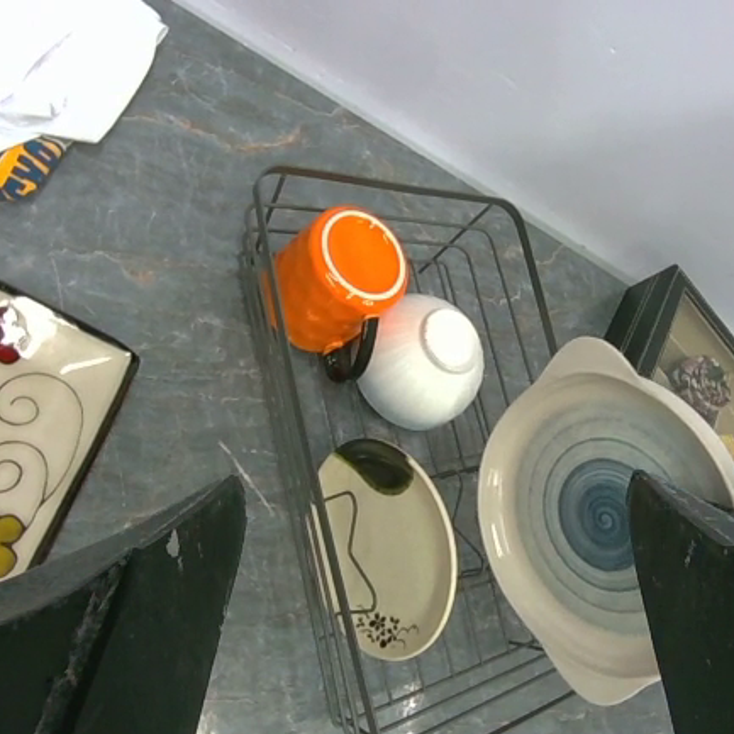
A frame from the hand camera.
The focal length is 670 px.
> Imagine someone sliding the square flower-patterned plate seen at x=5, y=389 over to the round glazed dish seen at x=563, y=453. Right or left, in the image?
right
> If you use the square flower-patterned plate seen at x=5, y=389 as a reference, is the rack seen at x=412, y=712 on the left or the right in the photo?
right
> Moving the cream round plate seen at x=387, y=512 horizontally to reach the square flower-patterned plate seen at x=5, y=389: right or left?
left
